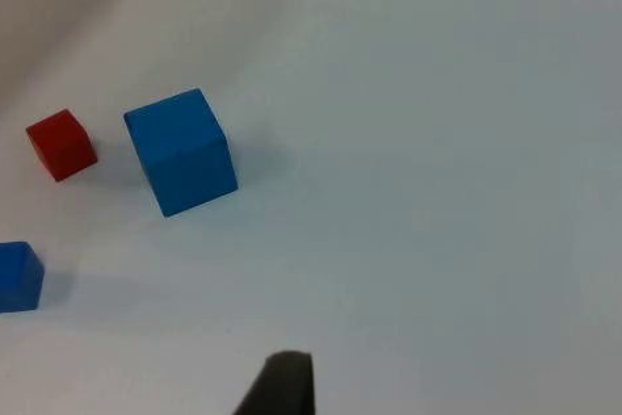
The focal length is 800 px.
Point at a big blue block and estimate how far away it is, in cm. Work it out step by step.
Position in the image: (179, 138)
Edge pixels: (163, 99), (202, 201)
Span in pixels = √((202 - 163)² + (201 - 99)²) = 109 px
True span ≈ 6.6 cm
Distance from the camera = focal length · true span / span in pixels = 800 · 6.6 / 109 = 48.4 cm
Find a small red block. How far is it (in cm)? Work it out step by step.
Position in the image: (62, 142)
Edge pixels: (48, 117), (75, 171)
Span in pixels = √((75 - 48)² + (171 - 117)²) = 60 px
True span ≈ 3.8 cm
Distance from the camera = focal length · true span / span in pixels = 800 · 3.8 / 60 = 50.7 cm
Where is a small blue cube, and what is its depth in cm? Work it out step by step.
Position in the image: (5, 273)
Edge pixels: (3, 244), (8, 312)
Span in pixels = √((8 - 3)² + (312 - 244)²) = 68 px
True span ≈ 3.8 cm
Distance from the camera = focal length · true span / span in pixels = 800 · 3.8 / 68 = 44.7 cm
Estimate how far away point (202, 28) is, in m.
0.612
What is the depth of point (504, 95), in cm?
55.3
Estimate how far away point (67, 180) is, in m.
0.515
